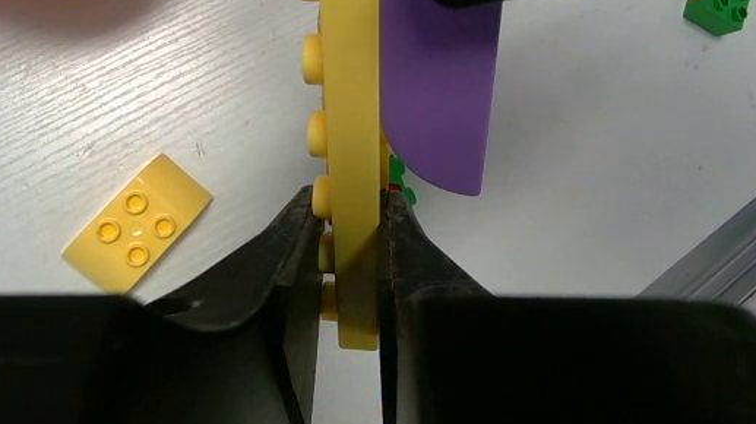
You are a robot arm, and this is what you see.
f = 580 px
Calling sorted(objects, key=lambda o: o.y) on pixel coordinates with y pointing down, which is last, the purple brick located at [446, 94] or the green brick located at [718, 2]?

the purple brick

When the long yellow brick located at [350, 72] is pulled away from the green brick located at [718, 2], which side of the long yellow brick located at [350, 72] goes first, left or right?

left

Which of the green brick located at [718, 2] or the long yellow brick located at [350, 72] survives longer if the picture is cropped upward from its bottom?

the green brick

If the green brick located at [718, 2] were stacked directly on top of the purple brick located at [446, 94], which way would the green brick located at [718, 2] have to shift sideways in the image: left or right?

left

